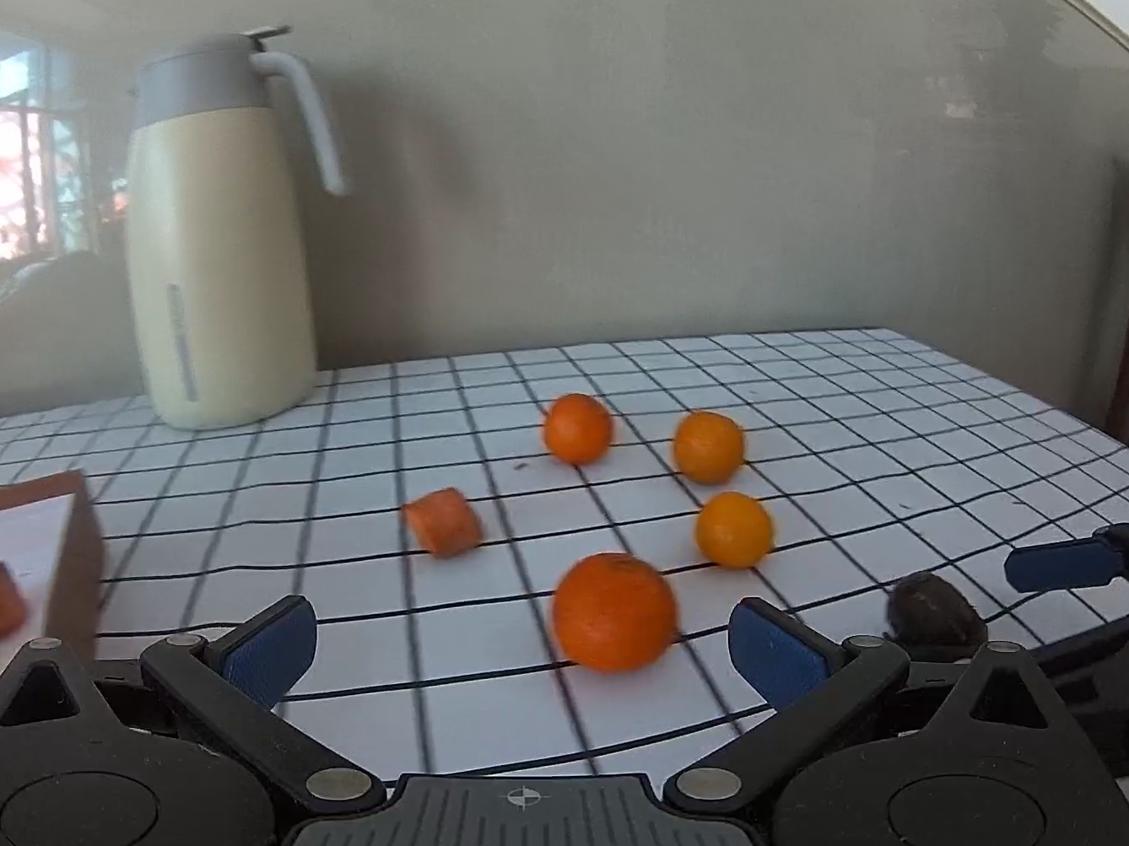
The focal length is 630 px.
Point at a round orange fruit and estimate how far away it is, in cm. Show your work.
Pixel: (710, 440)
Opposite edges: (672, 447), (744, 447)
Size in pixels = 744 - 672 = 72 px
True size ≈ 3.8 cm
Distance = focal length × true size / size in pixels = 630 × 3.8 / 72 = 33.2 cm
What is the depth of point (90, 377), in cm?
50.0
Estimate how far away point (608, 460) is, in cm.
35.1
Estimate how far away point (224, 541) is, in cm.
28.3
